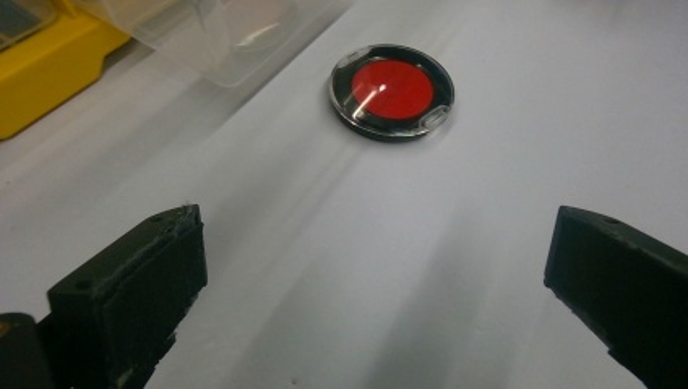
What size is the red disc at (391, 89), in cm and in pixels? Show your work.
True size ≈ 4.1 cm
Opposite edges: (352, 89), (432, 89)
Size in pixels = 432 - 352 = 80 px
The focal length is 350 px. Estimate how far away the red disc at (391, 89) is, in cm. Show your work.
Depth = focal length * true size / size in pixels = 350 * 4.1 / 80 = 17.9 cm
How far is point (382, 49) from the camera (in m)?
0.191
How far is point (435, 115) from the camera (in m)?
0.171
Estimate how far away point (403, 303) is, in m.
0.132
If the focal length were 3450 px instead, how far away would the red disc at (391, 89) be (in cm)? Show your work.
Depth = focal length * true size / size in pixels = 3450 * 4.1 / 80 = 176.8 cm
